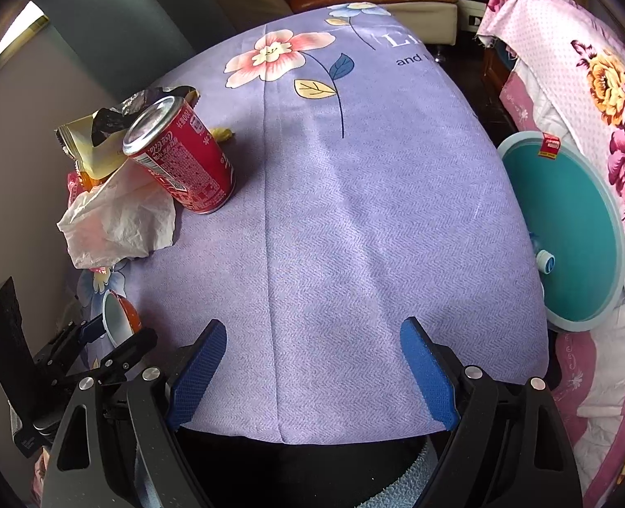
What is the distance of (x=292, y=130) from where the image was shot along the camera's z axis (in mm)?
209

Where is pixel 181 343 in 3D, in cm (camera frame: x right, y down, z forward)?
(-10.8, 7.4, 17.9)

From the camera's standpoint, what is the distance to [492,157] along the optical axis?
15.1 centimetres

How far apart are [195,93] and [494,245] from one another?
0.261 m

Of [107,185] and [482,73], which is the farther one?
[482,73]

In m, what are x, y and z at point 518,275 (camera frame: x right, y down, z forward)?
(0.135, 0.014, 0.125)

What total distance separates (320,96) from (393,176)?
121 millimetres

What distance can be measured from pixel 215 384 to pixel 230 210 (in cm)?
14.0

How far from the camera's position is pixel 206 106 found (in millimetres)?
270

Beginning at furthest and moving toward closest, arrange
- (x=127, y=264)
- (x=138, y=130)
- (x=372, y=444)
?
(x=127, y=264) > (x=372, y=444) > (x=138, y=130)

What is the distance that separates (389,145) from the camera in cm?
17.8

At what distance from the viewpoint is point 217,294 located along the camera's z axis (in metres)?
0.183

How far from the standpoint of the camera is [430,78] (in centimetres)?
18.6

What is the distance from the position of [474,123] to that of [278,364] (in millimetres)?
245

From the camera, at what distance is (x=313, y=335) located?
154 millimetres

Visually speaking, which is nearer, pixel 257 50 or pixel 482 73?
pixel 257 50

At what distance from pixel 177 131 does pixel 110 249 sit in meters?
0.144

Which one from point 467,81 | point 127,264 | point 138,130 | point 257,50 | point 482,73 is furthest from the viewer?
point 467,81

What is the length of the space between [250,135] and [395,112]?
13.8 centimetres

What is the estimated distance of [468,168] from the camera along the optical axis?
154 mm

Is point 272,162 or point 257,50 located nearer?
point 272,162

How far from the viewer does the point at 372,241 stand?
16.0 cm

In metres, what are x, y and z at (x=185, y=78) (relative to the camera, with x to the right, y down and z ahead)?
(-0.230, -0.316, 0.332)
